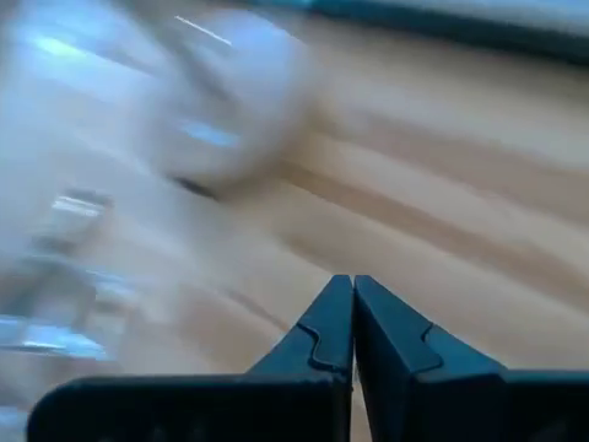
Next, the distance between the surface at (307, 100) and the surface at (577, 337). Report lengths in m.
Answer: About 0.213 m.
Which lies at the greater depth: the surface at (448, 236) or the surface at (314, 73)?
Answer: The surface at (314, 73).
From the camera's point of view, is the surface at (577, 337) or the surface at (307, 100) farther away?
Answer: The surface at (307, 100).
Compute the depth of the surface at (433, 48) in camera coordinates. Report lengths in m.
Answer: About 0.288 m.
